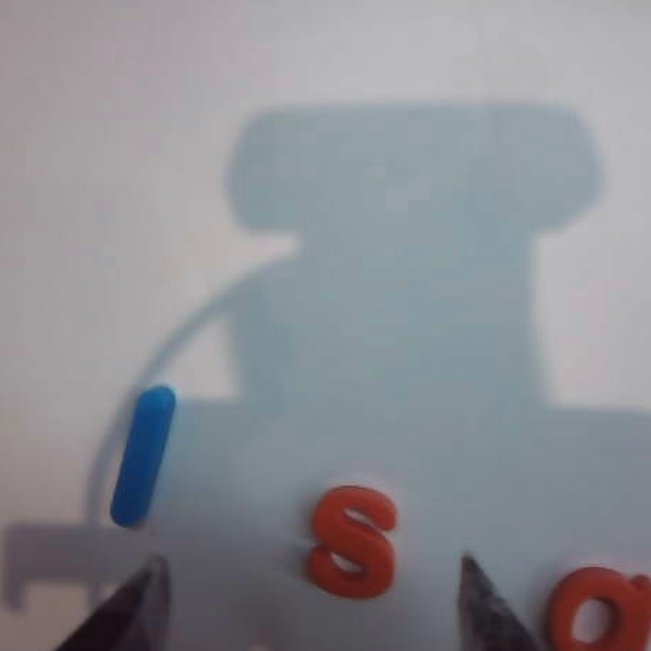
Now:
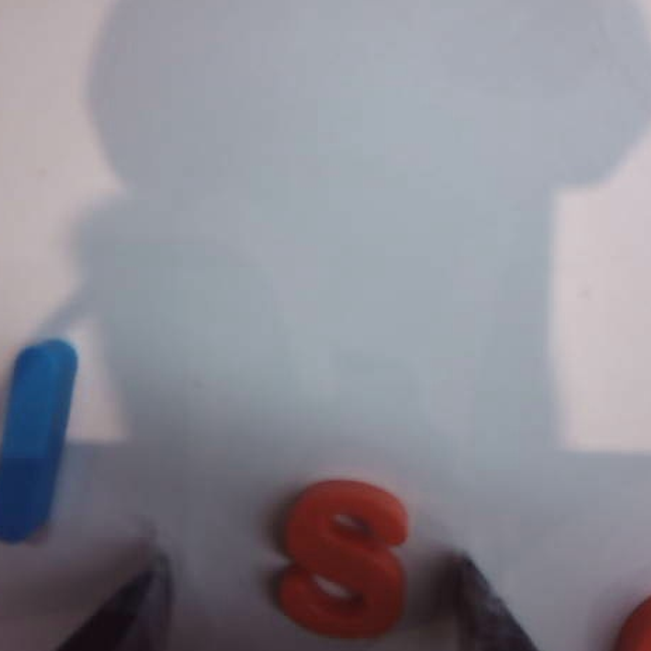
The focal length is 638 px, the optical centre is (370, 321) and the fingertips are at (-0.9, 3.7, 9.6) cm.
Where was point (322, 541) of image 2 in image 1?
[338, 529]
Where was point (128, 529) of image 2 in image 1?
[203, 521]
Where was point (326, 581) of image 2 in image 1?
[341, 558]
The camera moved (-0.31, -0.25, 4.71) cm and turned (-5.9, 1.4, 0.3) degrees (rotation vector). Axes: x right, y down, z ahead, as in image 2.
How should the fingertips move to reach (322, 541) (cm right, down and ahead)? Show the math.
In image 1: (338, 529)
Lens distortion: small
With the camera's turn undone = (338, 529) rotated by (5.9, -1.4, -0.3) degrees = (324, 459)
Parallax in y = 459 - 541 = -82 px
Pixels from centre = 459 - 321 = 138 px
Depth = (focal length * move down - pixels from centre * move ahead) / parallax = (638 * (-0.25) - 138 * 4.71) / (-82) = (-159.5 - 649.98) / (-82) = -809.48 / (-82) = 9.9 cm
Right of the camera = (x - centre x) * depth / focal length = (322 - 370) * 9.9 / 638 = -0.7 cm
Down from the camera = (y - centre y) * depth / focal length = (541 - 321) * 9.9 / 638 = 3.4 cm
Offset = (right, down, depth) - fingertips = (-0.7, 3.4, 9.9) - (-0.9, 3.7, 9.6) = (0.2, -0.3, 0.3) cm
Between the fingers? yes
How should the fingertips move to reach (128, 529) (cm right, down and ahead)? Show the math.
In image 1: (203, 521)
Lens distortion: small
With the camera's turn undone = (203, 521) rotated by (5.9, -1.4, -0.3) degrees = (192, 453)
Parallax in y = 453 - 529 = -76 px
Pixels from centre = 453 - 321 = 132 px
Depth = (focal length * move down - pixels from centre * move ahead) / parallax = (638 * (-0.25) - 132 * 4.71) / (-76) = (-159.5 - 621.72) / (-76) = -781.22 / (-76) = 10.3 cm
Right of the camera = (x - centre x) * depth / focal length = (128 - 370) * 10.3 / 638 = -3.9 cm
Down from the camera = (y - centre y) * depth / focal length = (529 - 321) * 10.3 / 638 = 3.4 cm
Offset = (right, down, depth) - fingertips = (-3.9, 3.4, 10.3) - (-0.9, 3.7, 9.6) = (-3.0, -0.3, 0.7) cm
Between the fingers? maybe
